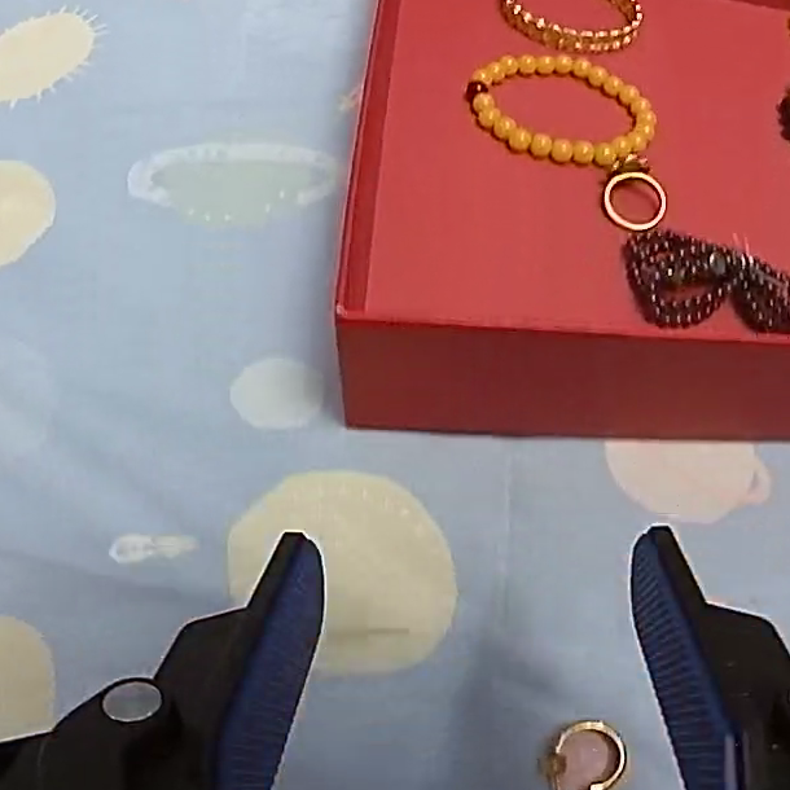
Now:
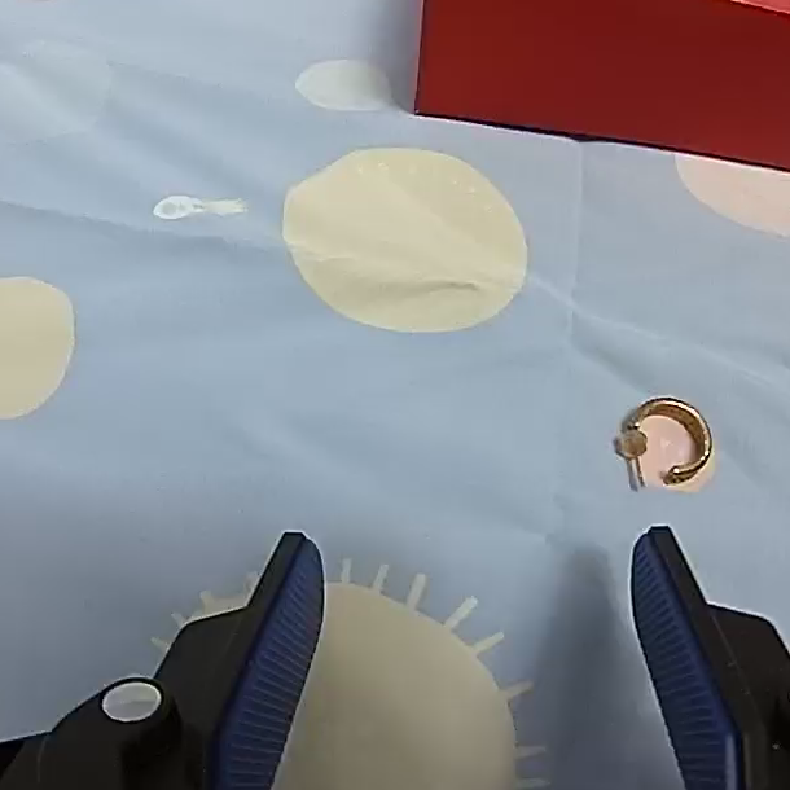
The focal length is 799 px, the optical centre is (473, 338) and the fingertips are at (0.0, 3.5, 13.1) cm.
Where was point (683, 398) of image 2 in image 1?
[601, 718]
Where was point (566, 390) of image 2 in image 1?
[492, 723]
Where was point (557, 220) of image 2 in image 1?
[485, 539]
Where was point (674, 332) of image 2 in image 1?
[596, 644]
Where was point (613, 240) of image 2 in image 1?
[540, 554]
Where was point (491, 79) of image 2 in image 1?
[414, 406]
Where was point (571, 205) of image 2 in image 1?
[500, 519]
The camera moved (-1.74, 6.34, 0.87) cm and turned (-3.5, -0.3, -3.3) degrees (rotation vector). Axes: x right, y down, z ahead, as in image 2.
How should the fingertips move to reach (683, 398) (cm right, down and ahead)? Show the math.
Match in image 1: (601, 718)
Lens distortion: too large to triangulate
Estimated depth ≈ 15.8 cm
Right of the camera = (x - centre x) · depth / focal length = (683 - 473) · 15.8 / 799 = 4.2 cm
Down from the camera = (y - centre y) · depth / focal length = (398 - 338) · 15.8 / 799 = 1.2 cm
Offset = (right, down, depth) - fingertips = (4.2, 1.2, 15.8) - (0.0, 3.5, 13.1) = (4.2, -2.3, 2.7) cm
Between the fingers? no
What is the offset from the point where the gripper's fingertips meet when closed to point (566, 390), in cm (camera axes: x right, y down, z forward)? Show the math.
Match in image 1: (492, 723)
Lens distortion: too large to triangulate
Estimated depth ≈ 15.6 cm
Right of the camera = (x - centre x) · depth / focal length = (566 - 473) · 15.6 / 799 = 1.8 cm
Down from the camera = (y - centre y) · depth / focal length = (390 - 338) · 15.6 / 799 = 1.0 cm
Offset = (right, down, depth) - fingertips = (1.8, 1.0, 15.6) - (0.0, 3.5, 13.1) = (1.8, -2.5, 2.5) cm
Between the fingers? no
